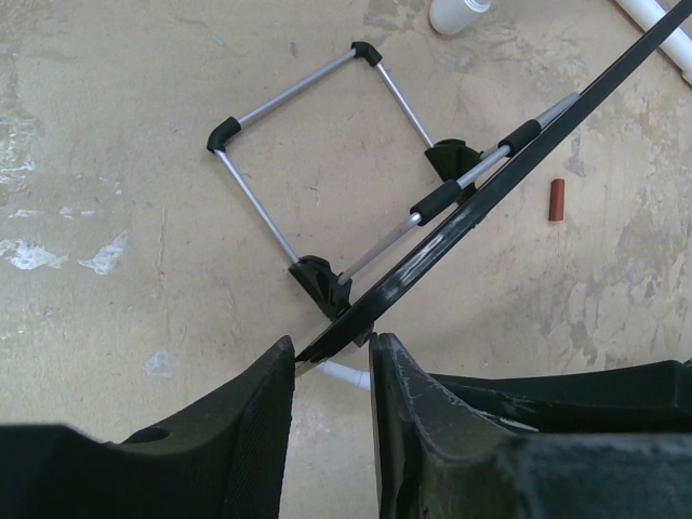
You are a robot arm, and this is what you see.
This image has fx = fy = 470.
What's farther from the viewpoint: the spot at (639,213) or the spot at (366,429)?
spot at (639,213)
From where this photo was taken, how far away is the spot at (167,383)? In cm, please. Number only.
28.0
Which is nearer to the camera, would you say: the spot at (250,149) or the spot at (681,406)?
spot at (681,406)
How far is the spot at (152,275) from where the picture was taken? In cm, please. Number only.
28.2
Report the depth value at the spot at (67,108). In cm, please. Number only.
27.1
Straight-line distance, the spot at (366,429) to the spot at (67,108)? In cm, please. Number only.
27.9
